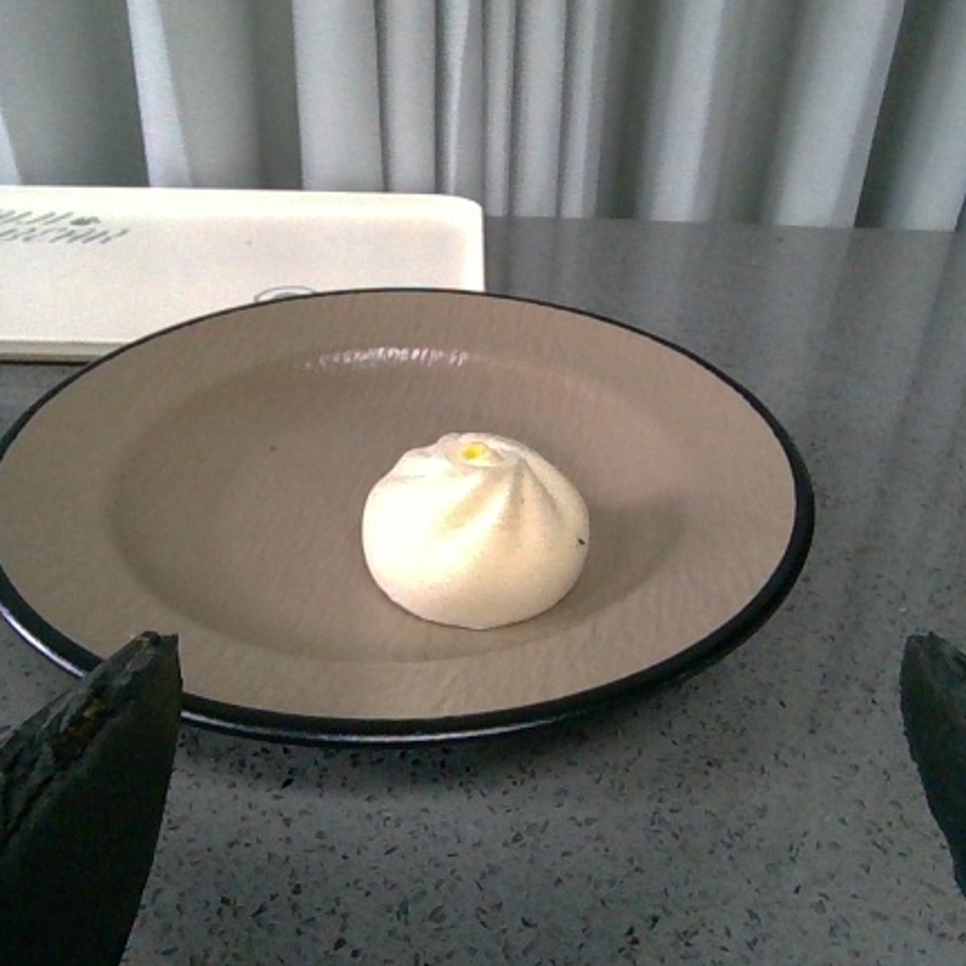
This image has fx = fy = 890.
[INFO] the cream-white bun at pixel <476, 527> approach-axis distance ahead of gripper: 96 millimeters
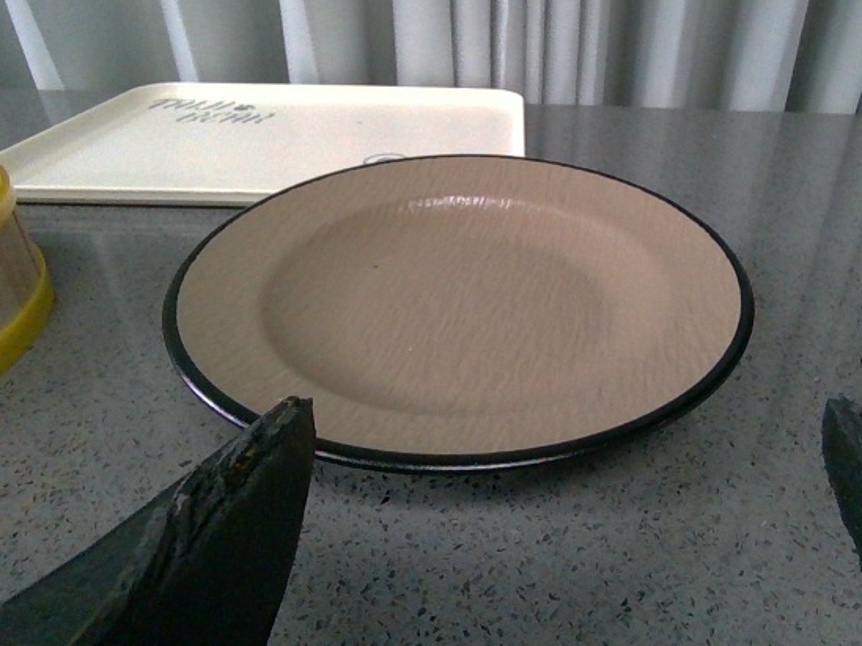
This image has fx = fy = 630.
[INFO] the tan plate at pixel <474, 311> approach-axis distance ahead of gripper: 152 millimeters
